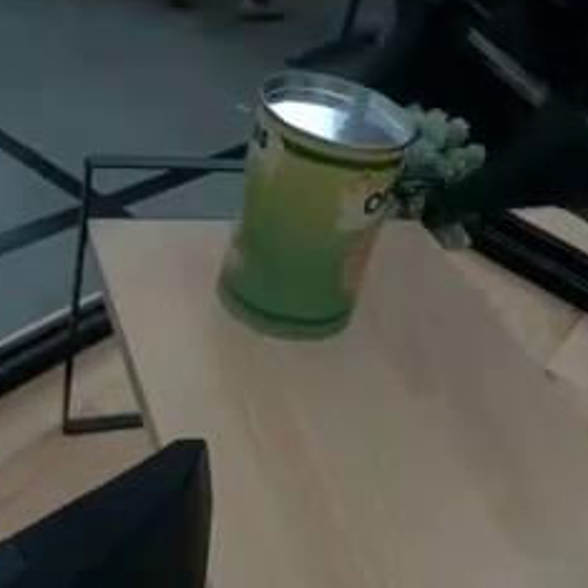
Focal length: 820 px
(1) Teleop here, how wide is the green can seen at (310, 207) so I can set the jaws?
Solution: It measures about 5.9 cm.
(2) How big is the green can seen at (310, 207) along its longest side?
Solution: That's around 10.9 cm.
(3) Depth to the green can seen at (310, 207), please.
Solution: Its depth is about 32.9 cm.
